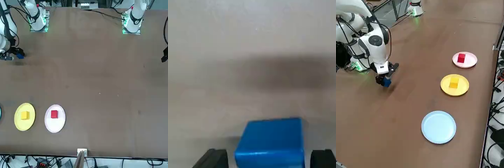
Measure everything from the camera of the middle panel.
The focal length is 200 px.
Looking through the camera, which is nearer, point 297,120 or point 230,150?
point 297,120

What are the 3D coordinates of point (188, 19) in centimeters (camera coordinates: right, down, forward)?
(-4.9, -5.0, 16.5)

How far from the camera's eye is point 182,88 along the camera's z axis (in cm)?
18.5

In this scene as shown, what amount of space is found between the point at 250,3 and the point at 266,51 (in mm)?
38

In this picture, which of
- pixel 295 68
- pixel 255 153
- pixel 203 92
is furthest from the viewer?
pixel 203 92

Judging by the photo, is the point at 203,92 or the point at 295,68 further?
the point at 203,92

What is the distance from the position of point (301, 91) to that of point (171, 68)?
0.113m

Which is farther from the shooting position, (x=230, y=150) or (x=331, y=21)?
(x=230, y=150)

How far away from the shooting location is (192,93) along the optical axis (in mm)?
184

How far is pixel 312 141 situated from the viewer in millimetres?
177

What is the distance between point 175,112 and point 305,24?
142 millimetres

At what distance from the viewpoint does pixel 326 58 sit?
0.501 ft

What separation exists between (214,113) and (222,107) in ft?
0.035

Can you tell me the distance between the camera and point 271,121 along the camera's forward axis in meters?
0.172

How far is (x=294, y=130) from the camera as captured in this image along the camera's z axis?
5.90 inches

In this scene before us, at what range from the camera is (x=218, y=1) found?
15.6 centimetres

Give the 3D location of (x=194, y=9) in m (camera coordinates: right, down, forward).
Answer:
(-0.044, -0.058, 0.162)

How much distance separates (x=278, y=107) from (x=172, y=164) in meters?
0.131

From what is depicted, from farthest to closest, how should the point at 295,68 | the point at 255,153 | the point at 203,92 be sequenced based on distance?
the point at 203,92 > the point at 295,68 > the point at 255,153

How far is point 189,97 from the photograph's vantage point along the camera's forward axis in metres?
0.186

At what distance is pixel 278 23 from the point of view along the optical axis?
15.3cm

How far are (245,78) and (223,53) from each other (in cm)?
2.7

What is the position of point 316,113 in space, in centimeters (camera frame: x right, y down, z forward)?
(5.8, 2.7, 16.8)
